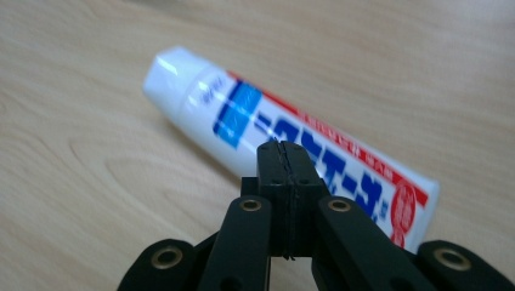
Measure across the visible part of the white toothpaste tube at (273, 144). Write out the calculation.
True span ≈ 14.3 cm
Endpoints: (147, 79), (427, 224)
Span in the image = sqrt((427 - 147)^2 + (224 - 79)^2) = 315 px
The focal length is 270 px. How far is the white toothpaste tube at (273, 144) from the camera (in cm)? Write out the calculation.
Depth = focal length * true span / span in the image = 270 * 14.3 / 315 = 12.3 cm
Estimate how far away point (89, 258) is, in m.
0.127
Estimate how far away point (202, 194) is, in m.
0.141
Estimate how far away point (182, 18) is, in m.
0.202
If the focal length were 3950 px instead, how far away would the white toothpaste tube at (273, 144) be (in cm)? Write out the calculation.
Depth = focal length * true span / span in the image = 3950 * 14.3 / 315 = 179.3 cm
